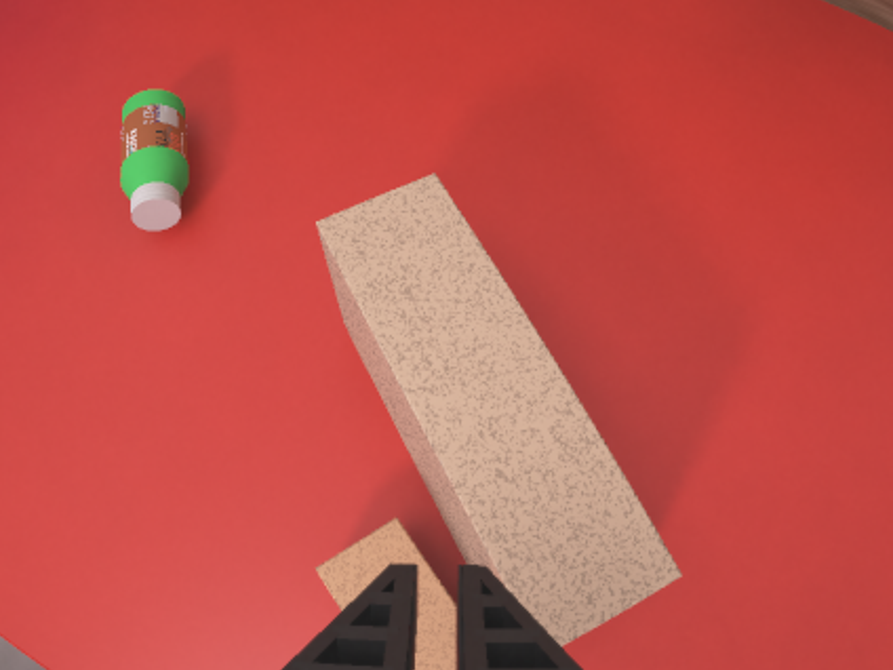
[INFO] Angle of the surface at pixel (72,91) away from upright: 90 deg
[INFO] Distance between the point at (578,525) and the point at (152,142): 323 millimeters
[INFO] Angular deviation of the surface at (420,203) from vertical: 90 deg
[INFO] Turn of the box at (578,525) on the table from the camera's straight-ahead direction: 27 deg
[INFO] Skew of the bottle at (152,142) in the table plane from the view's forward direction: 15 deg
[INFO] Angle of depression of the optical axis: 64 deg
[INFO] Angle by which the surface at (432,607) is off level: 0 deg
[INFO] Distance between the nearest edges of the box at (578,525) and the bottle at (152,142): 121 millimeters
